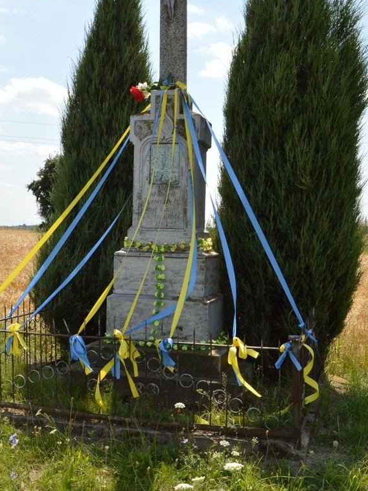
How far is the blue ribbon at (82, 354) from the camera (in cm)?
452.0
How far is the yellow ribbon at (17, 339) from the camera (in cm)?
495.3
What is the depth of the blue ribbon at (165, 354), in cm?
443.0
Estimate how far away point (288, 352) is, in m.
4.238
